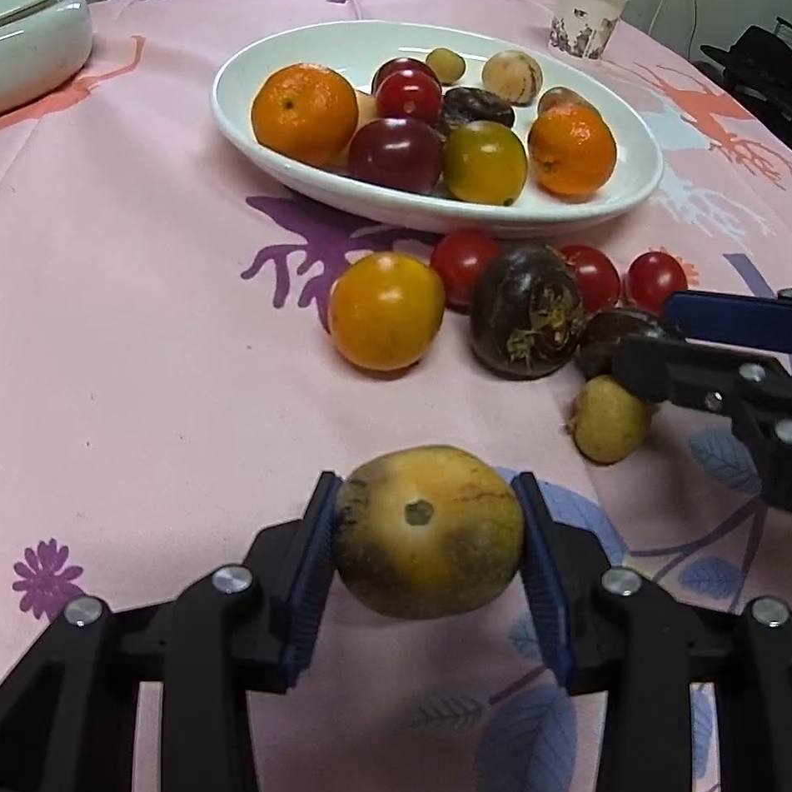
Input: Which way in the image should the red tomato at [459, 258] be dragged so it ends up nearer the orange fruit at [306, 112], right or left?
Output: left
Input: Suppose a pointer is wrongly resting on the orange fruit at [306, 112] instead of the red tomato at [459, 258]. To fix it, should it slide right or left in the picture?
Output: right
